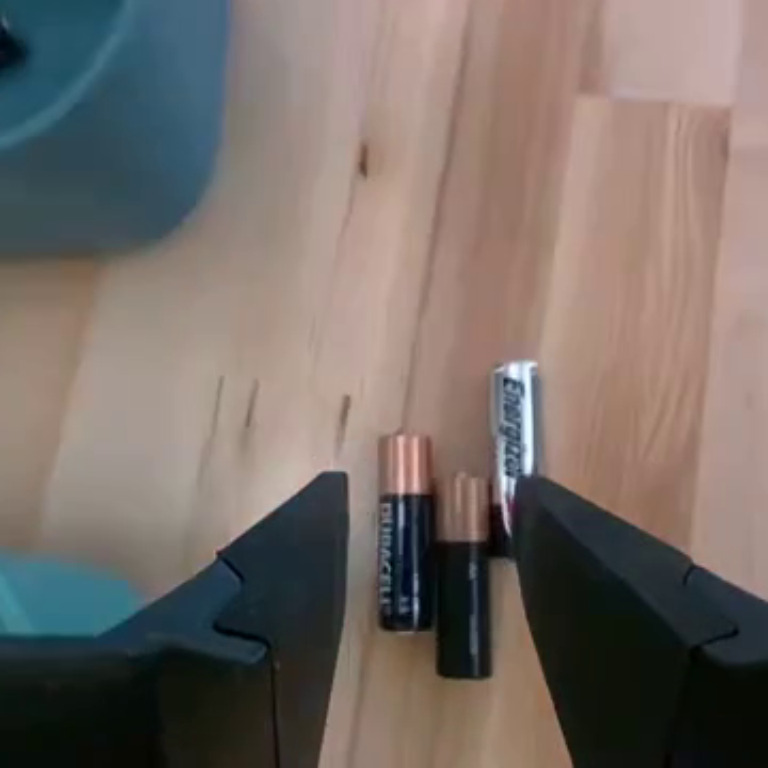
More than 0.03 m wide: is that true of the black-and-copper cylindrical battery seen at [406, 449]? Format: JSON
=> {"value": false}
How long is the black-and-copper cylindrical battery seen at [406, 449] from one end to the other in meters? No need to be exact. Format: JSON
=> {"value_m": 0.05}
